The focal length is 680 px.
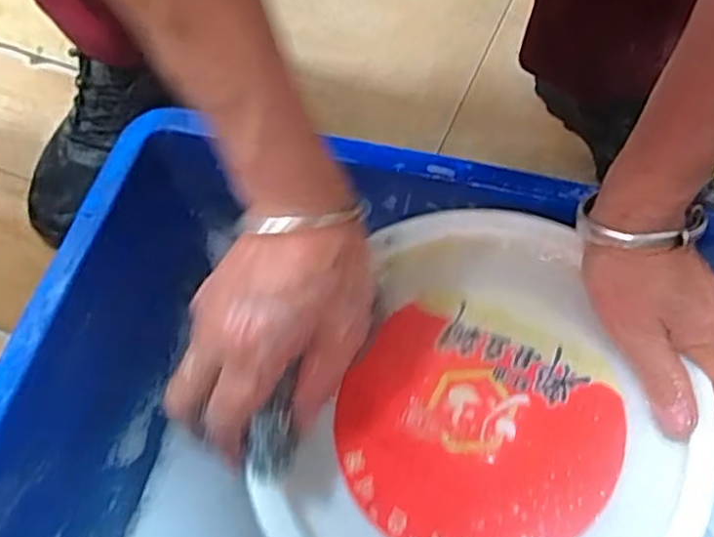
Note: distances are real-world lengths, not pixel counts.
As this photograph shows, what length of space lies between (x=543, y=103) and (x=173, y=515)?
0.54 meters

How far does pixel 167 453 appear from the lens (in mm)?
520

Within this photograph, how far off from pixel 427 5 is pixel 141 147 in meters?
0.50

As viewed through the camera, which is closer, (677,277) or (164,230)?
(677,277)

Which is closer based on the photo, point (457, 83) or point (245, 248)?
point (245, 248)

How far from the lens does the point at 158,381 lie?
19.90 inches

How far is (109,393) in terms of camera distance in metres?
0.45

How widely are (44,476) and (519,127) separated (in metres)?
0.55

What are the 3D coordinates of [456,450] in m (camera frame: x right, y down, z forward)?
(0.052, 0.094, 0.340)

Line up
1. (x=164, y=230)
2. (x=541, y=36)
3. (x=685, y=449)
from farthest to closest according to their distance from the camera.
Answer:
(x=541, y=36)
(x=164, y=230)
(x=685, y=449)

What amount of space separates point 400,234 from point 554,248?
8.9cm

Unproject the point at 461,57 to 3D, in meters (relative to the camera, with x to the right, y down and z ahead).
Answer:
(0.122, -0.236, 0.781)

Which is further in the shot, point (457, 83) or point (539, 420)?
point (457, 83)

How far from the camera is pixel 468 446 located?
340mm

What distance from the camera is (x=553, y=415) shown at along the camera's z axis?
342mm

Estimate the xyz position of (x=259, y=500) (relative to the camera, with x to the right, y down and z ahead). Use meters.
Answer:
(-0.046, 0.113, 0.329)

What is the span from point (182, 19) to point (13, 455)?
24.1 centimetres

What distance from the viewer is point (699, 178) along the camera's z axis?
1.018 feet

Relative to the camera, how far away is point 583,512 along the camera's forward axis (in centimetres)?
31.9

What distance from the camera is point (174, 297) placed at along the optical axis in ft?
1.66

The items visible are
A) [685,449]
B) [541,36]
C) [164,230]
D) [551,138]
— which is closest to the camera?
[685,449]

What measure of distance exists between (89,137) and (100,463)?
338mm

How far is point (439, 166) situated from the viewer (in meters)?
0.42
